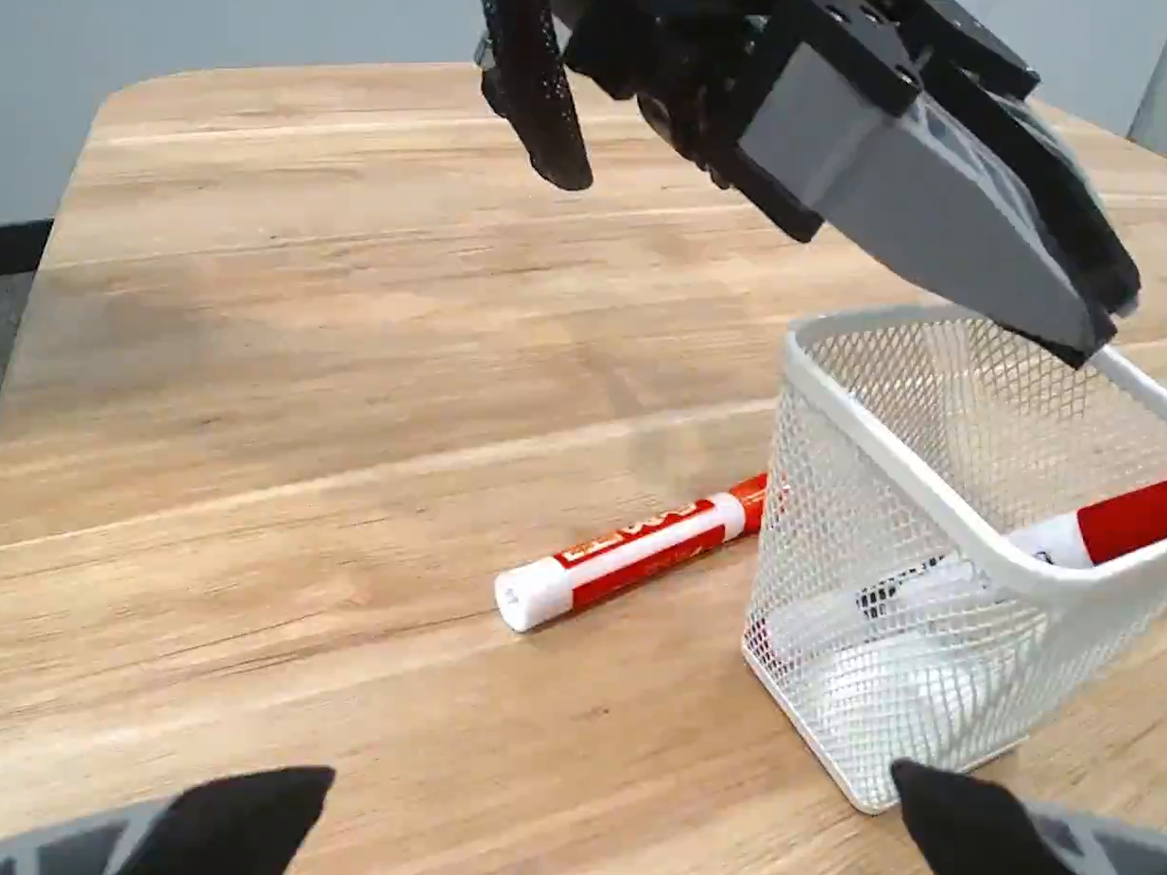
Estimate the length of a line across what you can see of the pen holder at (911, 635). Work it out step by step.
True size ~ 13.2 cm
Opposite edges: (758, 674), (1109, 349)
Size in the image = sqrt((1109 - 758)**2 + (674 - 349)**2) = 478 px
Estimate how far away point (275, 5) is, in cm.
168.1
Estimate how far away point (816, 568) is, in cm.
23.0
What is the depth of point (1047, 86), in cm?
232.2
